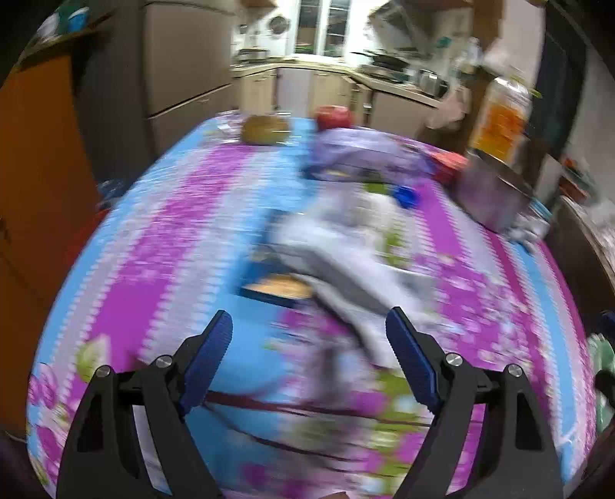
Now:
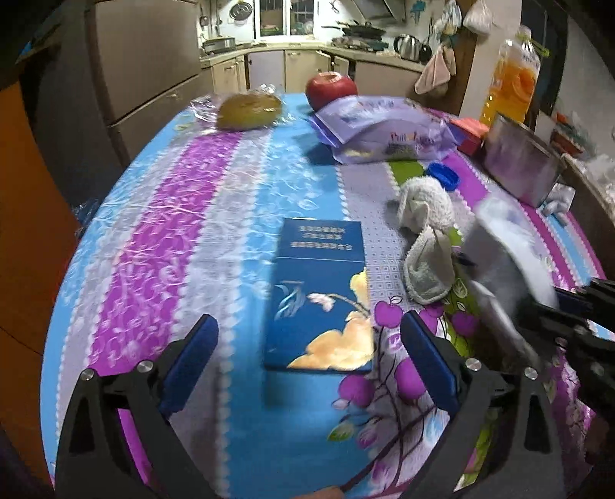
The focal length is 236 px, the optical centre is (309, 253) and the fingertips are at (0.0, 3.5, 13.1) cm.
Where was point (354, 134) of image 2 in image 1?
[334, 158]
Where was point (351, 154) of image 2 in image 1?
[333, 173]
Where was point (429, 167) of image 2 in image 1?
[397, 190]
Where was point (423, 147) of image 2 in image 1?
[394, 173]
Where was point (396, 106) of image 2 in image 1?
[377, 138]
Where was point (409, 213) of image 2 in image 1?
[351, 216]
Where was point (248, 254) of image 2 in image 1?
[239, 231]
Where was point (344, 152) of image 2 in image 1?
[327, 171]
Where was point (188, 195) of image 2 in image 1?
[205, 187]
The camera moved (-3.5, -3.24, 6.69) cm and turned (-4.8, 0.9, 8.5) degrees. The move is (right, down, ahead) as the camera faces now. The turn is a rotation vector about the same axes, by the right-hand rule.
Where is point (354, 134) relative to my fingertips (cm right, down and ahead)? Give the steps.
Match in image 1: (334, 158)
Lens distortion: too large to triangulate
Depth by eye ≈ 20.2 cm
Right of the camera ≈ 4.2 cm
Down from the camera ≈ -11.4 cm
From the fingertips = (right, down, depth) - fingertips = (4.2, -11.4, 20.2) - (0.0, 3.5, 13.1) = (4.2, -14.9, 7.1) cm
Would the fingertips close on that exact spot? no
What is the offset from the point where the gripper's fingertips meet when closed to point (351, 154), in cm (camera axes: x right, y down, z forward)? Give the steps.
Match in image 1: (333, 173)
Lens distortion: too large to triangulate
Depth by eye ≈ 22.1 cm
Right of the camera ≈ 4.2 cm
Down from the camera ≈ -10.1 cm
From the fingertips = (right, down, depth) - fingertips = (4.2, -10.1, 22.1) - (0.0, 3.5, 13.1) = (4.2, -13.6, 9.0) cm
Would the fingertips close on that exact spot? no
